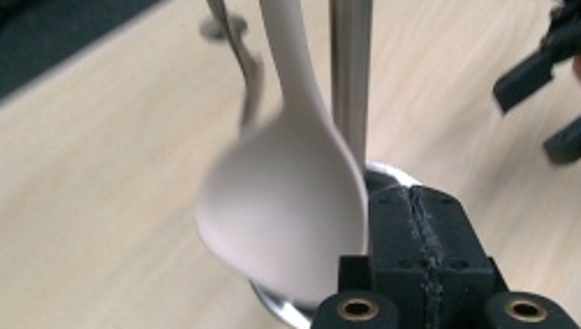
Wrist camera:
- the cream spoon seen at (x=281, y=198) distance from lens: 233 millimeters
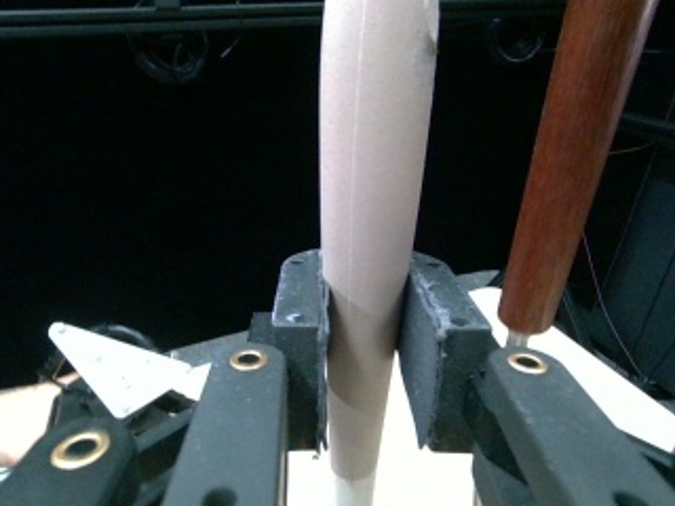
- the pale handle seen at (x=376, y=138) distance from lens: 74 millimeters
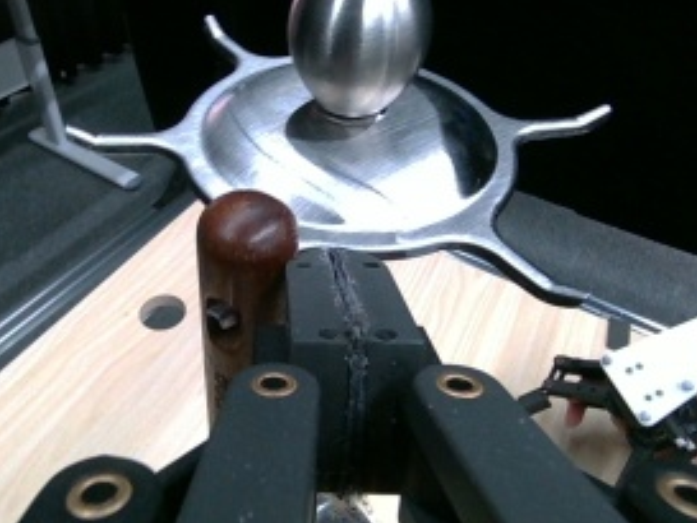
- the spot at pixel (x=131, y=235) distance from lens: 1598 millimeters
